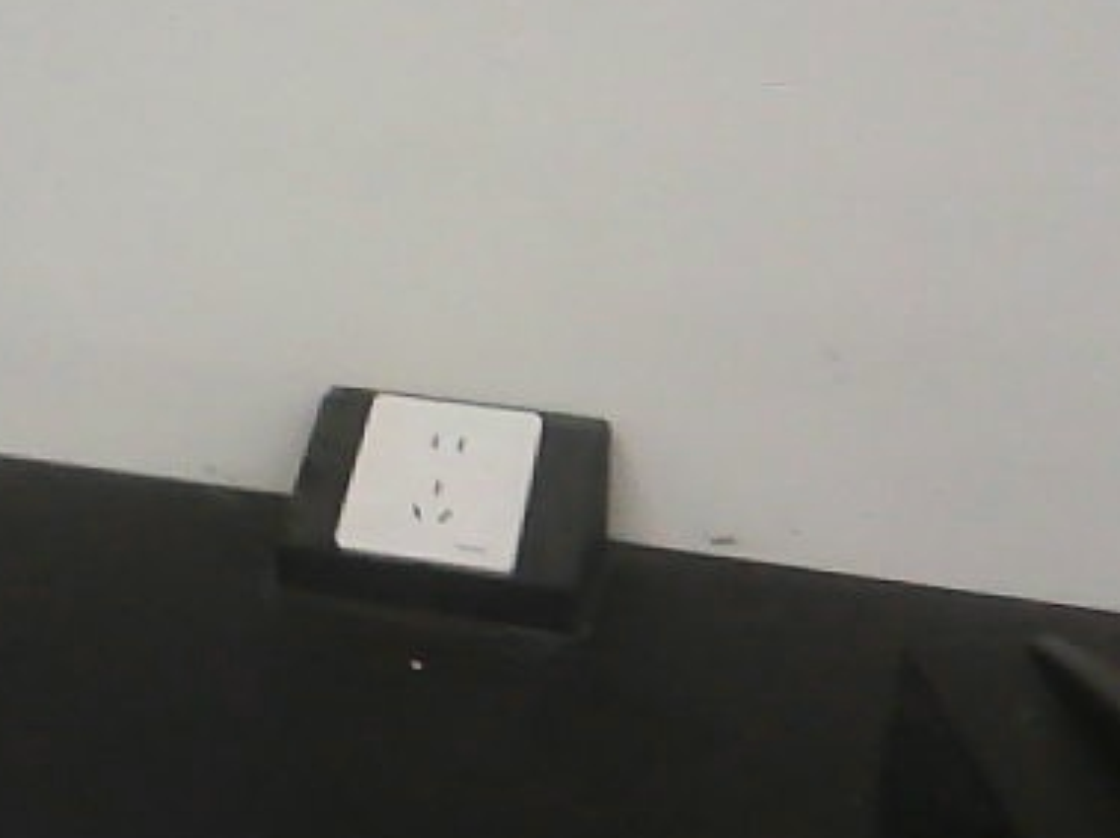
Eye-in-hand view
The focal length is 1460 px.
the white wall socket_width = 0.09 m
